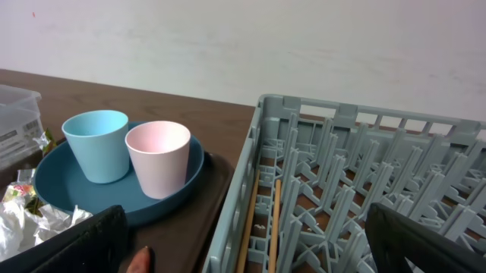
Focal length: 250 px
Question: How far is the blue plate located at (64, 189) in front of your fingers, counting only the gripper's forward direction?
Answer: 17.4 cm or so.

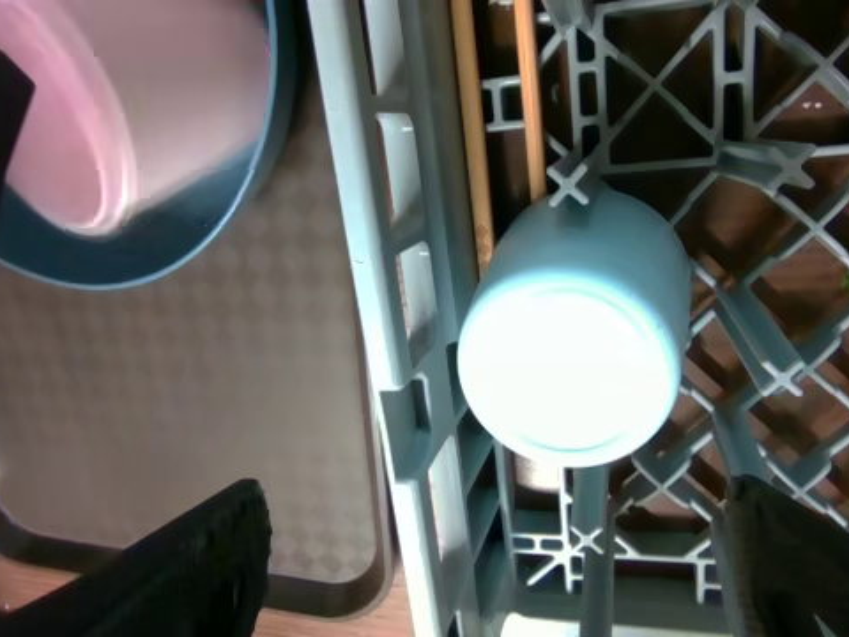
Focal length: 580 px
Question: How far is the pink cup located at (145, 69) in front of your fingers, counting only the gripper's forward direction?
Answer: 11.6 cm or so.

